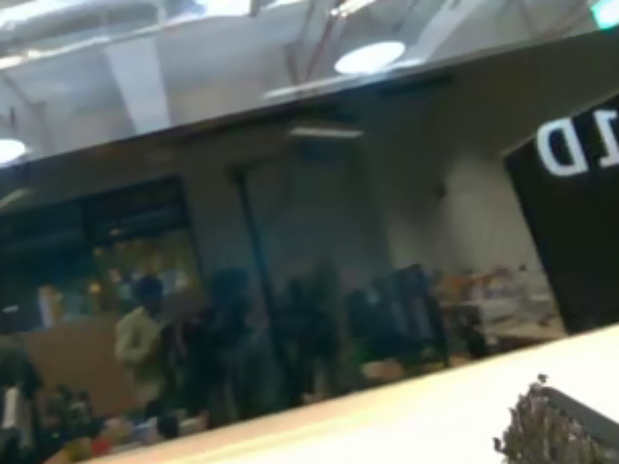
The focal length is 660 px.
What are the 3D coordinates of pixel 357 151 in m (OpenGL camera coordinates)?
(0.067, 0.119, -0.990)

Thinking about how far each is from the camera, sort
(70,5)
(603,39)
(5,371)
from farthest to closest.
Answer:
(603,39) → (70,5) → (5,371)

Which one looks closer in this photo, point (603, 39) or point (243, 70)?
point (243, 70)

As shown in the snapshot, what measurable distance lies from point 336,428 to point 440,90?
20.09 inches

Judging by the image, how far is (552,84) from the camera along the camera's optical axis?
3.420ft

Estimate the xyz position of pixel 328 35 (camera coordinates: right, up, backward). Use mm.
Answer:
(28, 300, -1003)

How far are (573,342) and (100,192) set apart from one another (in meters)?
0.69

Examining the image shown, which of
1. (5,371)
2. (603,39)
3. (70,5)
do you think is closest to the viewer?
(5,371)

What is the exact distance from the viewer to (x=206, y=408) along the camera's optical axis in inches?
36.05

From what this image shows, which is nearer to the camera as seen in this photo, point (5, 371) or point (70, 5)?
point (5, 371)

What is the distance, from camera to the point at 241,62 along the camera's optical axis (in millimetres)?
978

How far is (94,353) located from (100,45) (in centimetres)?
45.2

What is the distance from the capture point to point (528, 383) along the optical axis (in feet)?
3.09

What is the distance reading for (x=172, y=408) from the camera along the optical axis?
2.982 ft

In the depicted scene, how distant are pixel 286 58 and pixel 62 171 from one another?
375 mm

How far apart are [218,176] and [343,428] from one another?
1.257ft

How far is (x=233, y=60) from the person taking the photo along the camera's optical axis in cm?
97.6

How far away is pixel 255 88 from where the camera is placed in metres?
0.98

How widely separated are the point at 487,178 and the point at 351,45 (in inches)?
11.05

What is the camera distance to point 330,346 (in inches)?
37.43

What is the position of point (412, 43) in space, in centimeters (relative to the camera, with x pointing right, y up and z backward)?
(15.4, 28.8, -102.1)

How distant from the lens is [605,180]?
1.03 meters

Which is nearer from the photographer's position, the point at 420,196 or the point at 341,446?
the point at 341,446
